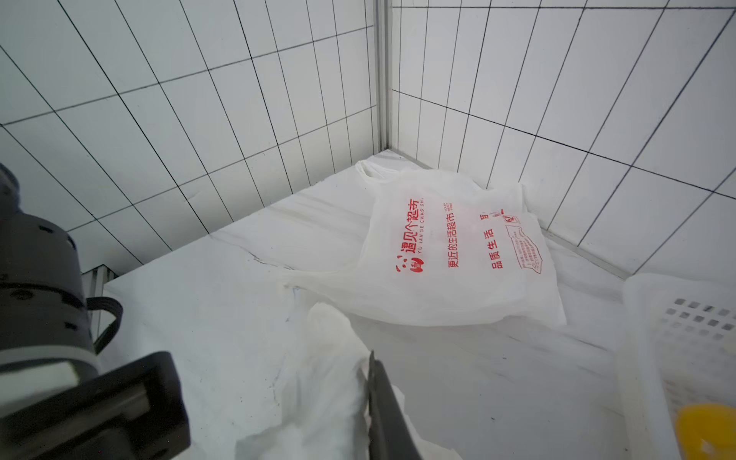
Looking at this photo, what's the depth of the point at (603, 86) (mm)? 343
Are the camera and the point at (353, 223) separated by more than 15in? yep
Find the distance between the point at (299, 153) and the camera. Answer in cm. 64.7
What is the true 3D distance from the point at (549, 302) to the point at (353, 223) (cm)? 34.0
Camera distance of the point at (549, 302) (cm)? 33.5
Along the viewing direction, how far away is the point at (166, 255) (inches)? 21.0
